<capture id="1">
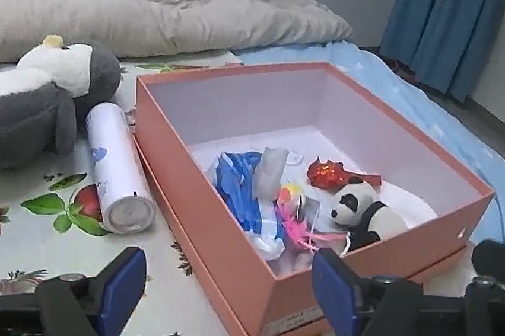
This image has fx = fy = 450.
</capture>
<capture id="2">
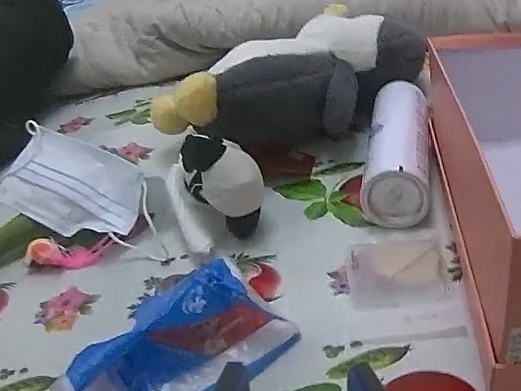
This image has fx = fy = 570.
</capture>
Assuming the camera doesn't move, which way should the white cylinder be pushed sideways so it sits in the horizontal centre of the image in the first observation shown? right
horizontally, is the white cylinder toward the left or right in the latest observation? right
